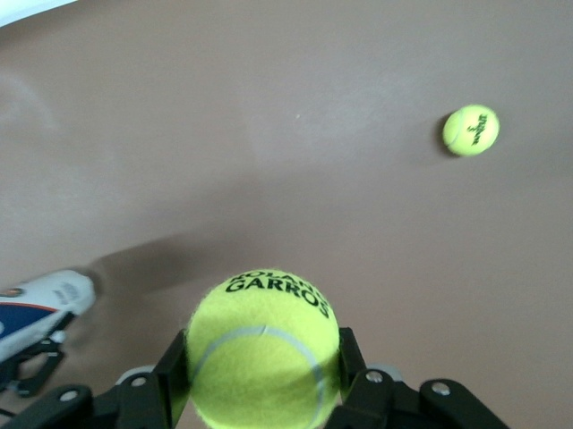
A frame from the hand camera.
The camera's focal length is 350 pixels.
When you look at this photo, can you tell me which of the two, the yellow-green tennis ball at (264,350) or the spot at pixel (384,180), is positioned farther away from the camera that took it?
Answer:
The spot at pixel (384,180).
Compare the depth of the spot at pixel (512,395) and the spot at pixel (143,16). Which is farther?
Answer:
The spot at pixel (512,395).
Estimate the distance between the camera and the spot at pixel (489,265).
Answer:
55.3 cm.
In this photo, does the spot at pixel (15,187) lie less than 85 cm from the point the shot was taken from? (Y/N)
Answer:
Y.
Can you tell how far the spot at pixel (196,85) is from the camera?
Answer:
50.8 cm.
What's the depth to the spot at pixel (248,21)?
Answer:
49.1 cm.
